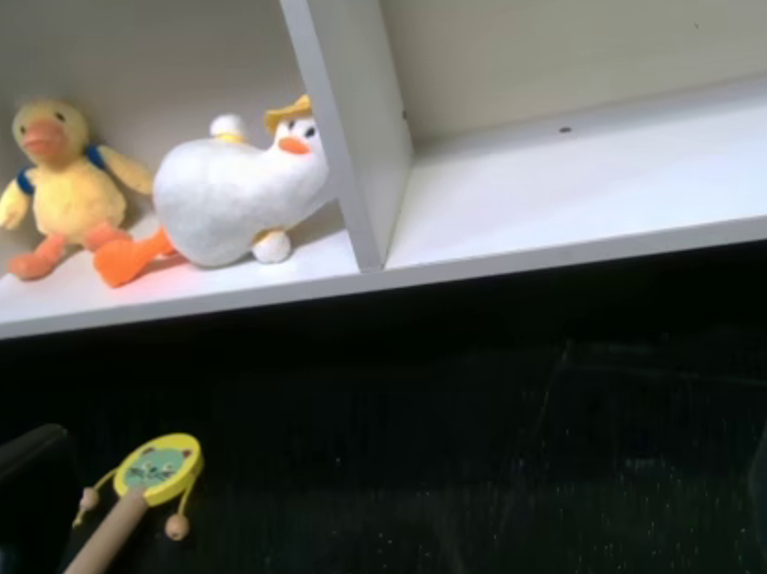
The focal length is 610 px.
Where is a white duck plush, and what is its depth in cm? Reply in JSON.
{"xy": [236, 192], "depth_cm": 34.4}
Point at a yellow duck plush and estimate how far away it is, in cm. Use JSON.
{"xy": [67, 184], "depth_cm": 45.0}
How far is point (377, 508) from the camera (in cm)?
29.7
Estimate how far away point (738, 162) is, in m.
0.327
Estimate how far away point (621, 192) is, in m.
0.330
